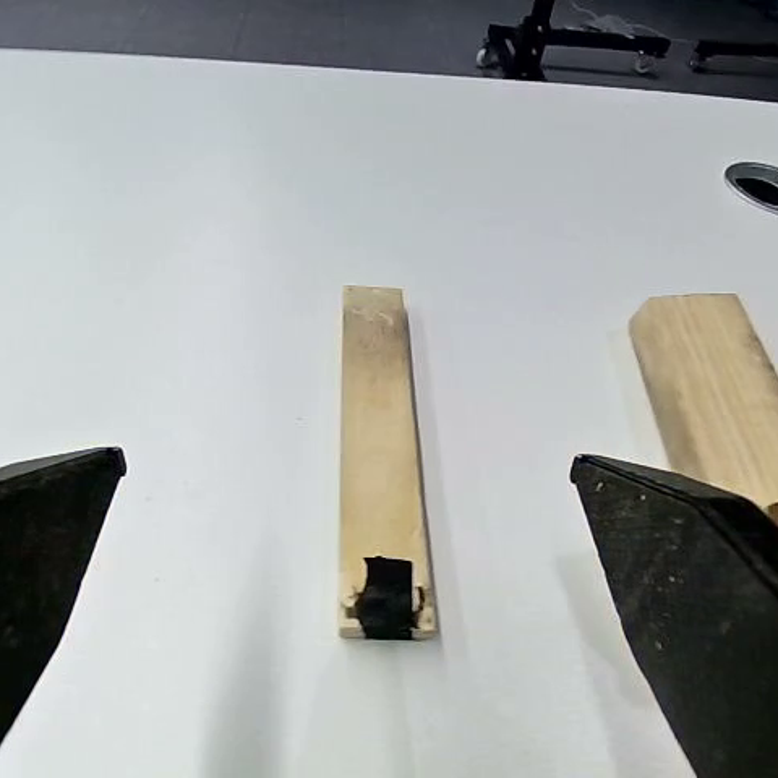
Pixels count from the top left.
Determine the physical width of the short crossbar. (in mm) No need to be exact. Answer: Approx. 25 millimetres.
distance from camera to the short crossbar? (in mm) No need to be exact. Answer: Approx. 168 millimetres.
